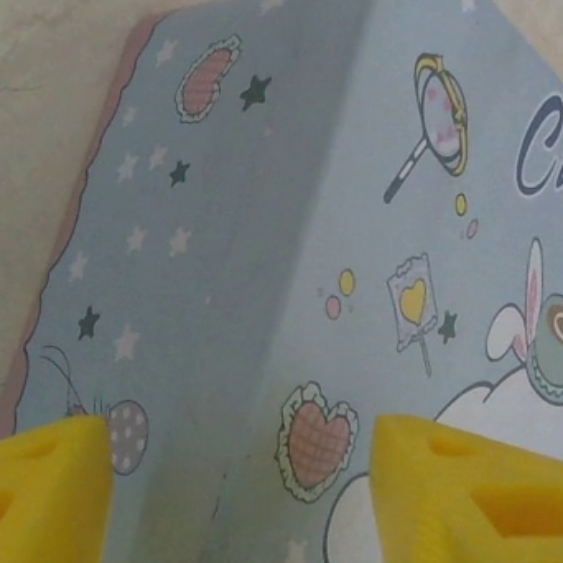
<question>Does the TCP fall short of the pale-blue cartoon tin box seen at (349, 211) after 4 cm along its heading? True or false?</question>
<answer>False.</answer>
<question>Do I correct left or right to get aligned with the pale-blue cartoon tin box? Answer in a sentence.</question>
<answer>Pretty sure it's right.</answer>
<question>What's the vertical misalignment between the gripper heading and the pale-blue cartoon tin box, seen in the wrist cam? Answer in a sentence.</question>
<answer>Jog 3 cm up.</answer>
